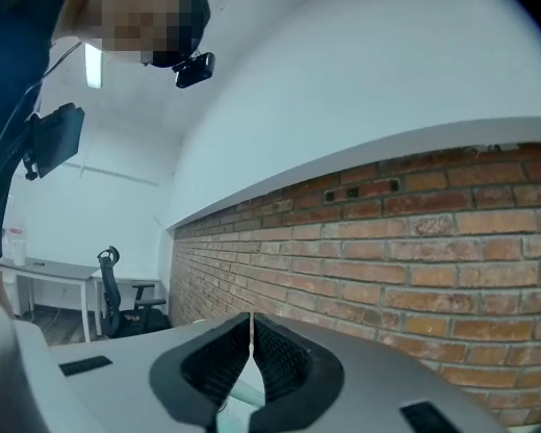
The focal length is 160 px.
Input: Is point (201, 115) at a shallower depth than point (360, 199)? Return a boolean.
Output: False
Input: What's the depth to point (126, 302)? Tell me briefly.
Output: Looks like 1.379m.
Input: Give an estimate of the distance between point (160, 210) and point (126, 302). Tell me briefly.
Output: 1.424m or so.
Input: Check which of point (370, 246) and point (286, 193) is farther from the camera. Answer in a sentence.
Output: Point (286, 193) is the more distant one.
